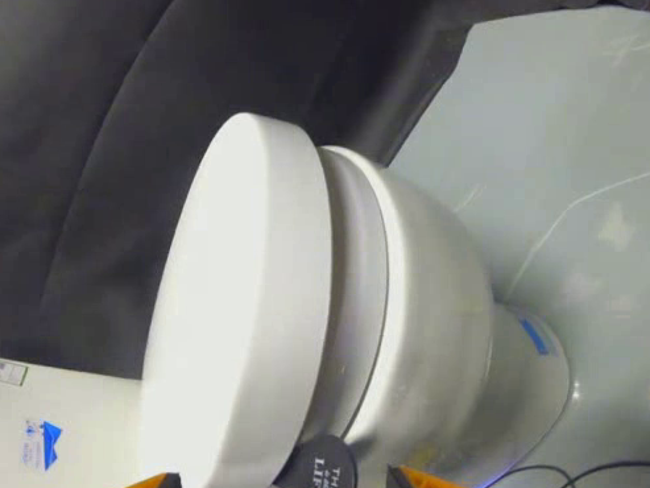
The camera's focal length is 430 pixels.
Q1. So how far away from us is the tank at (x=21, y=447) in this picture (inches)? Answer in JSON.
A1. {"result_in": 15.3}

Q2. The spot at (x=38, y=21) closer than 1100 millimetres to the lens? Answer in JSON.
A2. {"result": true}

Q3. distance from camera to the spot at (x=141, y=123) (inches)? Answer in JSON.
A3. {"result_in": 30.8}

